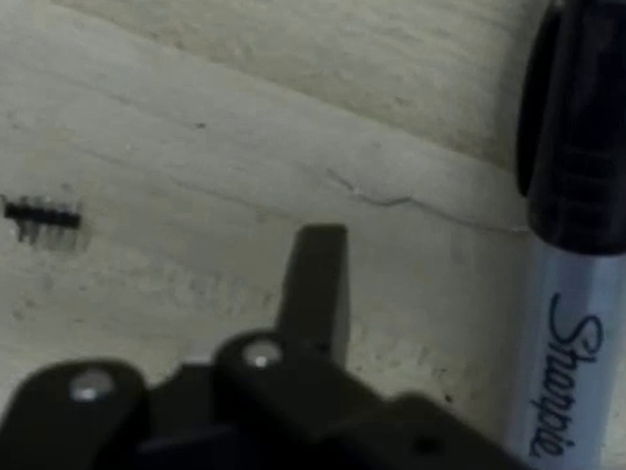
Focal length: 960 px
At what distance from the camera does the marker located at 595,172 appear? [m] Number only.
0.165

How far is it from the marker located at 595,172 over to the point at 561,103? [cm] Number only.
1.4

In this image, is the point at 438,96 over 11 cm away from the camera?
Yes.

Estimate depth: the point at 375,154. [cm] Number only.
19.4

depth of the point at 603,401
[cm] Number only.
19.1

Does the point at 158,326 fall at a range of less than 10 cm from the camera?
No.

